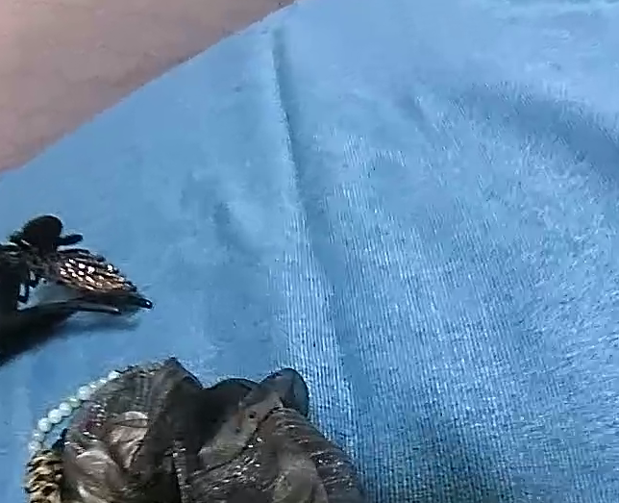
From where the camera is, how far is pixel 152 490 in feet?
0.42

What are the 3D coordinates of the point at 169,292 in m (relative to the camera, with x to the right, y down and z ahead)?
(-0.057, 0.016, 0.238)

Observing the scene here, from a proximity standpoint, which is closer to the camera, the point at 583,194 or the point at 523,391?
the point at 523,391

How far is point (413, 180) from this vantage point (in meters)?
0.21

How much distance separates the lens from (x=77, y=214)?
1.093 feet

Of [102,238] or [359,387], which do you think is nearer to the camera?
[359,387]

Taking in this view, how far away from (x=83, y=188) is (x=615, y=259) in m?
0.31

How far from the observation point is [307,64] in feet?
1.04

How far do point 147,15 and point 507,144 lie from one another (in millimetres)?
343

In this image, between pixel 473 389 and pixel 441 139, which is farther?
pixel 441 139

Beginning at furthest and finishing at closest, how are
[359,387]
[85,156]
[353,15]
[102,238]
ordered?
[85,156] → [353,15] → [102,238] → [359,387]

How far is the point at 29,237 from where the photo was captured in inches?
9.21

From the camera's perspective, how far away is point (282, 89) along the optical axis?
1.012ft

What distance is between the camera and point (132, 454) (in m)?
0.13

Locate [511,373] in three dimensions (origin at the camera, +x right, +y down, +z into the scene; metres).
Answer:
(0.054, 0.030, 0.148)

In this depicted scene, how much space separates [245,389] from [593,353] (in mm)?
90

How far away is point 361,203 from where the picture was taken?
21.9 cm

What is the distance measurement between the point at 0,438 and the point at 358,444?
173 millimetres

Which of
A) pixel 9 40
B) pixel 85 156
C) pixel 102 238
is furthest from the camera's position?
pixel 9 40

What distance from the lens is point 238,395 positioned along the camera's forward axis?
13.5cm

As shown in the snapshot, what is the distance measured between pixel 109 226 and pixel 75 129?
0.20 meters

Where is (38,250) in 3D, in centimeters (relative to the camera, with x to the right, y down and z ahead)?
(-11.5, -0.4, 23.5)
